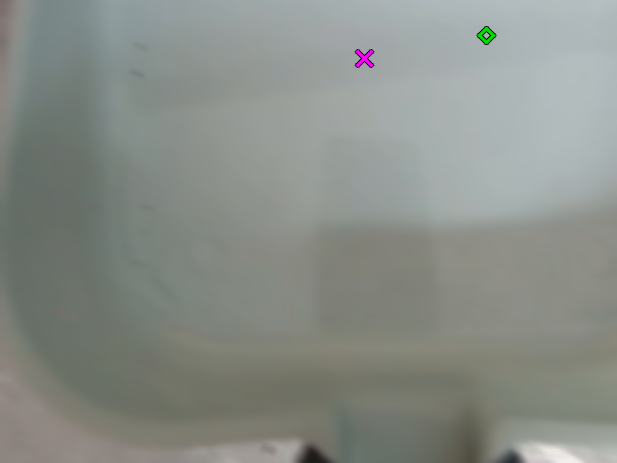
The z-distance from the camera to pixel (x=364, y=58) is 10.8 centimeters.
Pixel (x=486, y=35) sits 10.5 centimeters from the camera.
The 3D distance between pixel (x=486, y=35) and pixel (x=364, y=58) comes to 2.5 centimeters.
